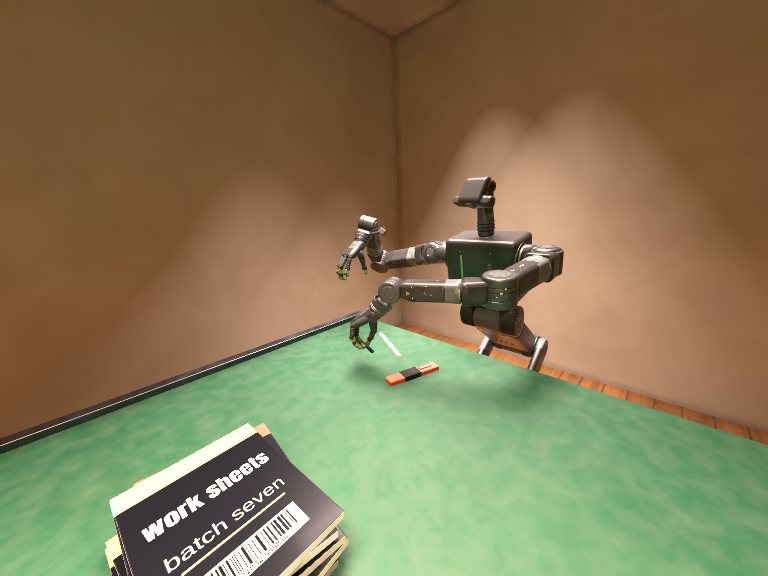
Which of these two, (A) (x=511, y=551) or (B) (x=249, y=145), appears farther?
(B) (x=249, y=145)

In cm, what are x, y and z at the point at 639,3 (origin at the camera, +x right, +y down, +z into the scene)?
(136.0, -151.5, 160.9)

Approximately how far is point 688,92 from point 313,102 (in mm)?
2220

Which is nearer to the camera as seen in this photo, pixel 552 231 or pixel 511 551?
pixel 511 551

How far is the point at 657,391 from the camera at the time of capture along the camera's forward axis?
191.3cm

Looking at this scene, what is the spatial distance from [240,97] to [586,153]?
7.181 feet

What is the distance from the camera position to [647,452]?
2.055ft

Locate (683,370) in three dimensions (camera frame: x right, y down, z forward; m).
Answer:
(1.789, 0.493, 1.804)

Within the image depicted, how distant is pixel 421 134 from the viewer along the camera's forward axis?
268.6cm

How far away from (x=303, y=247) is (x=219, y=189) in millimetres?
685

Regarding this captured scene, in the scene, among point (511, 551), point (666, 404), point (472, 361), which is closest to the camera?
point (511, 551)

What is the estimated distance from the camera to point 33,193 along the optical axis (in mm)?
1335

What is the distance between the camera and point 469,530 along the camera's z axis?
0.492 meters

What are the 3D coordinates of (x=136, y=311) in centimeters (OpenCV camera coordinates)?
(-135.9, 12.9, 166.0)

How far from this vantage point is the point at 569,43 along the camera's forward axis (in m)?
1.844

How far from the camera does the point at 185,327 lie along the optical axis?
6.047 ft

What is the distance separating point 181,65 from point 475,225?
2.170 m

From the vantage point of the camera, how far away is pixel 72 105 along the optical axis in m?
1.379

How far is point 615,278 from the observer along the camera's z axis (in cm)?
193.7

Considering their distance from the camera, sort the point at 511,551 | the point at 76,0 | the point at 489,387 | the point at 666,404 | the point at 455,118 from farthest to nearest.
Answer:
the point at 455,118 > the point at 666,404 > the point at 76,0 > the point at 489,387 > the point at 511,551

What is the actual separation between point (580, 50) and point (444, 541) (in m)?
2.512

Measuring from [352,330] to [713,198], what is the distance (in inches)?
79.30

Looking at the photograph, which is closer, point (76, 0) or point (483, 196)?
point (483, 196)
